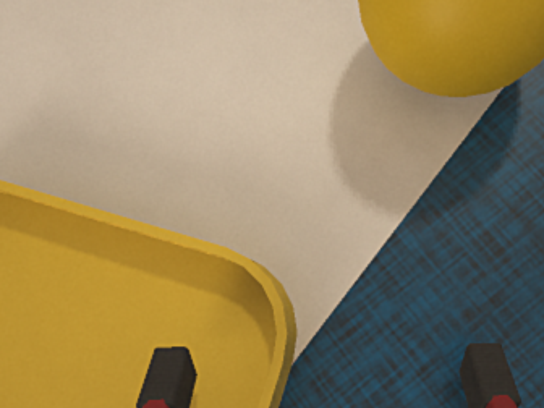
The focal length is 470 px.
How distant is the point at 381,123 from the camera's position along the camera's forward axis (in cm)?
14.7

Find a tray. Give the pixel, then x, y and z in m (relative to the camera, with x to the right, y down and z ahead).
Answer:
[26, 405], at (-0.073, 0.061, 0.146)

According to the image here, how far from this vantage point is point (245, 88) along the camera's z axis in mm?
160

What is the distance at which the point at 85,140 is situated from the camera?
0.168 metres

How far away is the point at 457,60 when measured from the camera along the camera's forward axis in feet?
0.354

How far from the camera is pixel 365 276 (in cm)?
13.6

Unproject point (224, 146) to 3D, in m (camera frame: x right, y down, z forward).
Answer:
(-0.015, -0.019, 0.157)

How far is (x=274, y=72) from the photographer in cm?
16.0

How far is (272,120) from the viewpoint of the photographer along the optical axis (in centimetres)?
15.5

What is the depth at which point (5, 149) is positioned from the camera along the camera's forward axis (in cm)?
17.4
